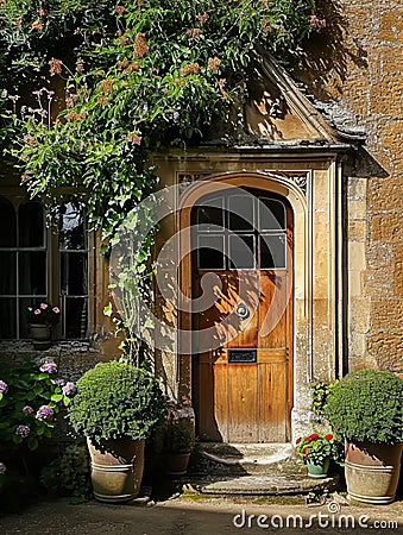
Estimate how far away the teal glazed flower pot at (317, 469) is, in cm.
644.9
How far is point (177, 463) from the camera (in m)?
6.441
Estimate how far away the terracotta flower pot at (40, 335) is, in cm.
687.9
